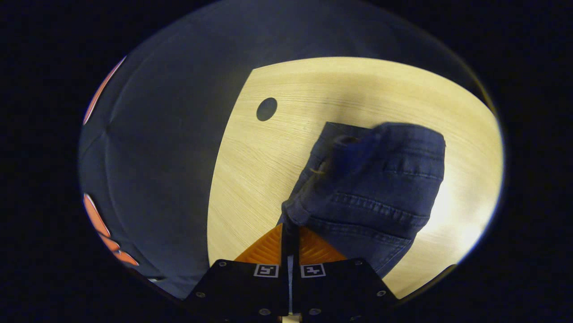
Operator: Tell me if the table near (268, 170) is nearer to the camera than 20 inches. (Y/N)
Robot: Y.
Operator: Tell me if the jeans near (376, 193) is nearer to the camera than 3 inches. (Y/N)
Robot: N.
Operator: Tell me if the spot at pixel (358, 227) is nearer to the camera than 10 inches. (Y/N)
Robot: Y.
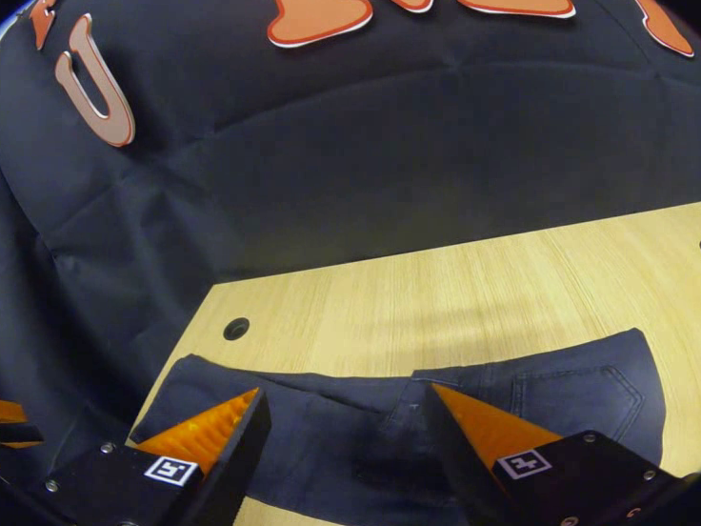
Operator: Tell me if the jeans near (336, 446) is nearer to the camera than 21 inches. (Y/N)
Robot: Y.
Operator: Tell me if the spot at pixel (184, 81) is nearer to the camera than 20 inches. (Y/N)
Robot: Y.
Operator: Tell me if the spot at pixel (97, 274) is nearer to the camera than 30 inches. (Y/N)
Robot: Y.
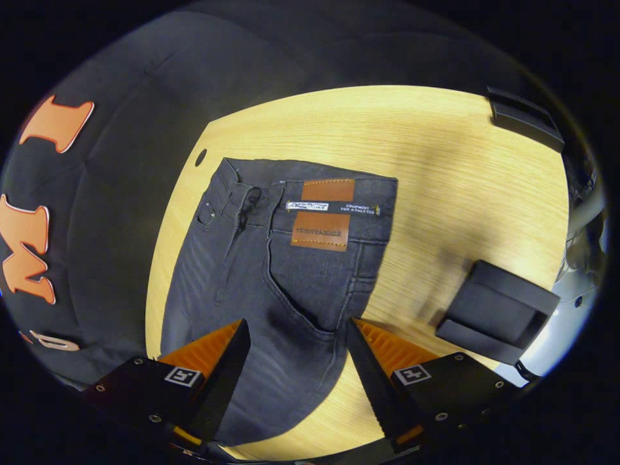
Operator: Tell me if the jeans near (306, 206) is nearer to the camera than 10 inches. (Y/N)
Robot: Y.
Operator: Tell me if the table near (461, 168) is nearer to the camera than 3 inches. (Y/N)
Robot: N.
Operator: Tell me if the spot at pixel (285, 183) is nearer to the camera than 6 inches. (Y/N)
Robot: N.
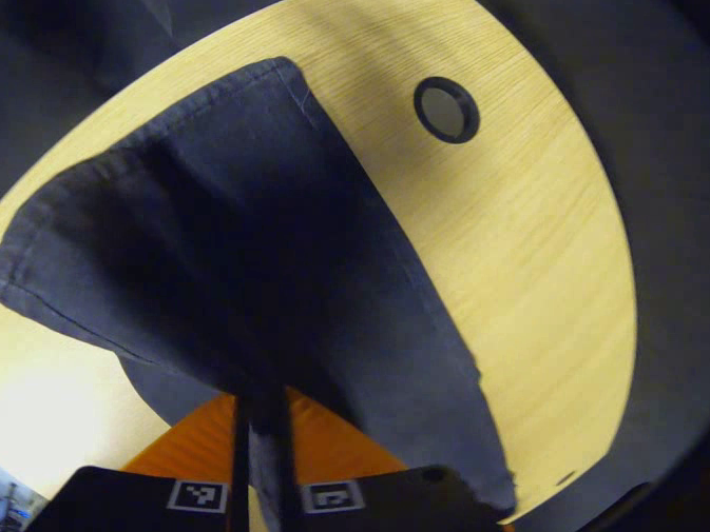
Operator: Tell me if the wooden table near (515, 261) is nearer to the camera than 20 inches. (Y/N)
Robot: Y.
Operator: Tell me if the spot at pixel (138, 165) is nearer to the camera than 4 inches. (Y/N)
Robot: N.
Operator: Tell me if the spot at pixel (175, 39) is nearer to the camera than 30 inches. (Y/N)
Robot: Y.
